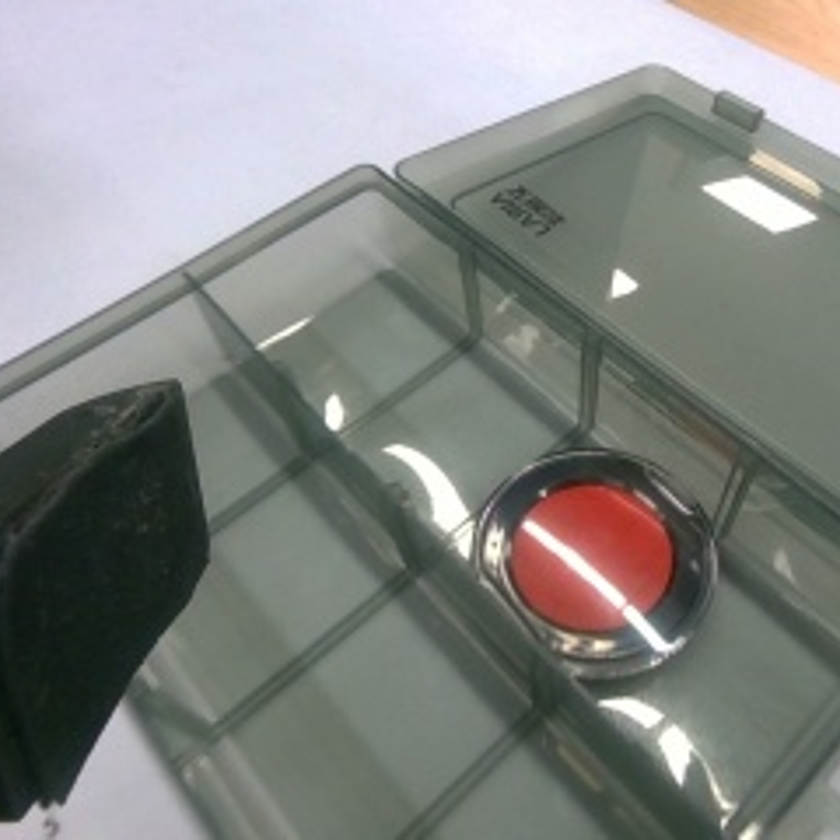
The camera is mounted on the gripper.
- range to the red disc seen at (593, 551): 19 cm
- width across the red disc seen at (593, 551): 4 cm
